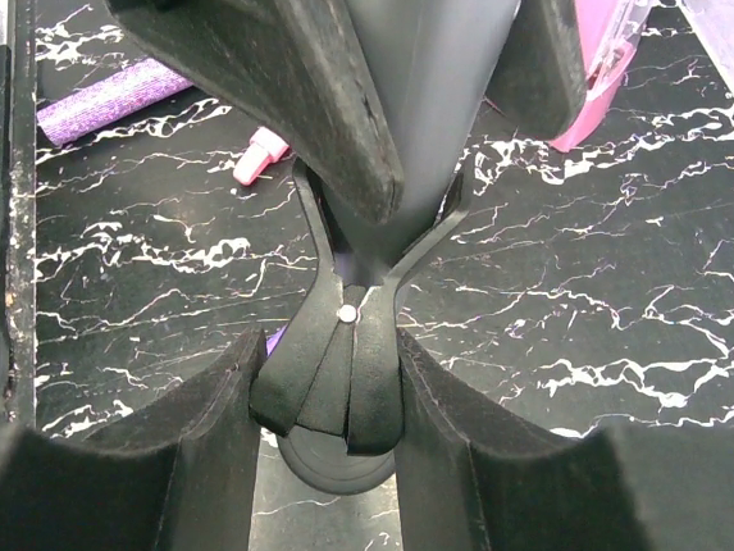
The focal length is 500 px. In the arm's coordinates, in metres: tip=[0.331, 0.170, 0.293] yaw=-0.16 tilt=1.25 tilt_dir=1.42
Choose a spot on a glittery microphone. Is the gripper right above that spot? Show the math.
Glittery microphone: at (146, 82)
Going straight down, the gripper lands at: (328, 340)
Offset right in the picture ≈ -0.195 m
Offset up in the picture ≈ 0.327 m
Picture right, in the arm's axes = (cos(yaw), sin(yaw)) = (cos(-0.16), sin(-0.16)) = (0.987, -0.159)
Picture up, in the arm's axes = (-sin(yaw), cos(yaw)) = (0.159, 0.987)
Move = offset right · picture right + offset up · picture up = -0.195 · (0.987, -0.159) + 0.327 · (0.159, 0.987) = (-0.140, 0.354) m
Goal = tip + move = (0.331, 0.170) + (-0.140, 0.354) = (0.191, 0.524) m
Distance to move = √((-0.140)² + 0.354²) = 0.381 m
Lined up (within 0.02 m)? 0.381 ≥ 0.02, so no
